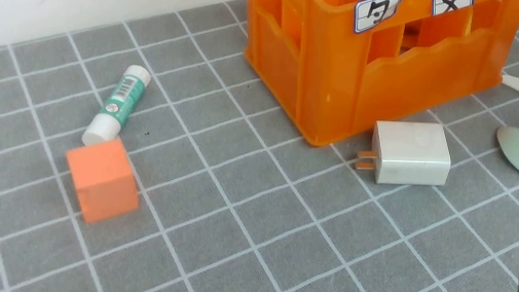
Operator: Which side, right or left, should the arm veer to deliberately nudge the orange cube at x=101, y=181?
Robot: left
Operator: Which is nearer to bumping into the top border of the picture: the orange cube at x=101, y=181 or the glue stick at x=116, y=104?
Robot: the glue stick
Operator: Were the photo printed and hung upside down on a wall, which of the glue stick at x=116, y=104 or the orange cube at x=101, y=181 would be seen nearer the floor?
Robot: the glue stick
